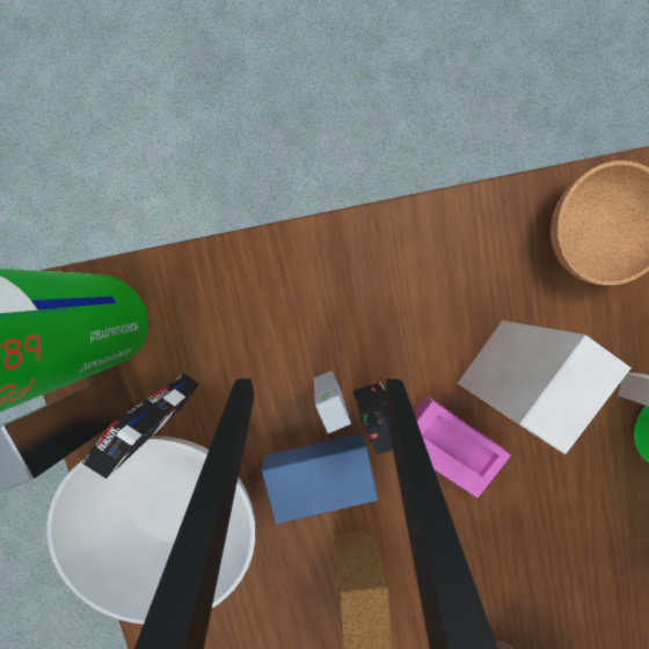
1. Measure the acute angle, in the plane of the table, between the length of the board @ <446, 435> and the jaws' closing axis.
~34 deg
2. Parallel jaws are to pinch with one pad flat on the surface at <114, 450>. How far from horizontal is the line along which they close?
~90 deg
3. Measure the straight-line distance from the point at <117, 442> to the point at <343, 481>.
~15cm
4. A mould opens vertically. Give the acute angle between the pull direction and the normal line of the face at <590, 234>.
~0 deg
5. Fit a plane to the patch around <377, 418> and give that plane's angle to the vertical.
~1 deg
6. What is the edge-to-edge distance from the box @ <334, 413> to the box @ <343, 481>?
~3cm
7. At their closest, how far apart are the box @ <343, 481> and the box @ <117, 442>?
~7cm
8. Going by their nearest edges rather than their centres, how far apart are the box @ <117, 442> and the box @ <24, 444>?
~2cm
